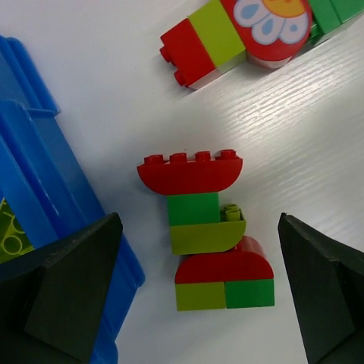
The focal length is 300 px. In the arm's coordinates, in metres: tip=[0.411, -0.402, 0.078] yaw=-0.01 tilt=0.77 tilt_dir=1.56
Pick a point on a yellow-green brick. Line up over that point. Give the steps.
Yellow-green brick: at (4, 235)
Spot straight below the gripper: (200, 207)
Error right in the picture: about -0.124 m
Error up in the picture: about -0.017 m
Picture right, in the arm's axes = (cos(yaw), sin(yaw)) = (cos(-0.01), sin(-0.01)) = (1.000, -0.010)
Picture up, in the arm's axes = (-sin(yaw), cos(yaw)) = (0.010, 1.000)
Move = error right * picture right + error up * picture up = -0.124 * (1.000, -0.010) + (-0.017) * (0.010, 1.000) = (-0.124, -0.016) m
Goal = tip + move = (0.411, -0.402) + (-0.124, -0.016) = (0.287, -0.418) m
Distance to move = sqrt((-0.124)^2 + (-0.016)^2) = 0.125 m
Lined up already (within 0.02 m)? 0.125 >= 0.02, so no
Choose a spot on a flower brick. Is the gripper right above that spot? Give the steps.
Flower brick: at (262, 26)
Spot straight below the gripper: (200, 207)
Error right in the picture: about 0.035 m
Error up in the picture: about 0.100 m
Picture right, in the arm's axes = (cos(yaw), sin(yaw)) = (cos(-0.01), sin(-0.01)) = (1.000, -0.010)
Picture up, in the arm's axes = (-sin(yaw), cos(yaw)) = (0.010, 1.000)
Move = error right * picture right + error up * picture up = 0.035 * (1.000, -0.010) + 0.100 * (0.010, 1.000) = (0.036, 0.100) m
Goal = tip + move = (0.411, -0.402) + (0.036, 0.100) = (0.447, -0.302) m
Distance to move = sqrt(0.036^2 + 0.100^2) = 0.106 m
Lined up (within 0.02 m)? 0.106 >= 0.02, so no
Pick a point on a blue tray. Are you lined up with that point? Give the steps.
Blue tray: at (12, 167)
Spot straight below the gripper: (200, 207)
Error right in the picture: about -0.080 m
Error up in the picture: about 0.028 m
Picture right, in the arm's axes = (cos(yaw), sin(yaw)) = (cos(-0.01), sin(-0.01)) = (1.000, -0.010)
Picture up, in the arm's axes = (-sin(yaw), cos(yaw)) = (0.010, 1.000)
Move = error right * picture right + error up * picture up = -0.080 * (1.000, -0.010) + 0.028 * (0.010, 1.000) = (-0.080, 0.029) m
Goal = tip + move = (0.411, -0.402) + (-0.080, 0.029) = (0.331, -0.373) m
Distance to move = sqrt((-0.080)^2 + 0.029^2) = 0.085 m
Lined up (within 0.02 m)? 0.085 >= 0.02, so no
